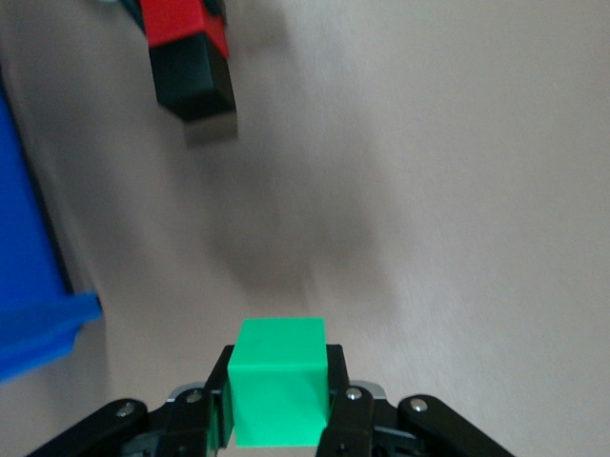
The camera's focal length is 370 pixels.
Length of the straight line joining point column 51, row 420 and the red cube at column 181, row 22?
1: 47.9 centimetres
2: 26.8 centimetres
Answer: 2
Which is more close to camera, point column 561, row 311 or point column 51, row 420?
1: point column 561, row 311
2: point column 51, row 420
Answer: 1
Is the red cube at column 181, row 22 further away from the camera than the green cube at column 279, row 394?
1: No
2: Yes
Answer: 2
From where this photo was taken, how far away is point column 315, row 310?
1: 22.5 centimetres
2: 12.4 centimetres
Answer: 1
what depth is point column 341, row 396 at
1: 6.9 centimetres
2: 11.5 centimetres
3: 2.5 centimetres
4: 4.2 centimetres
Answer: 2
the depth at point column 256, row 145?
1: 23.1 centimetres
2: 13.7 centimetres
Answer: 1
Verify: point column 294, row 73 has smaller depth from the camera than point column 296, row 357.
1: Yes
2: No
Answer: 2
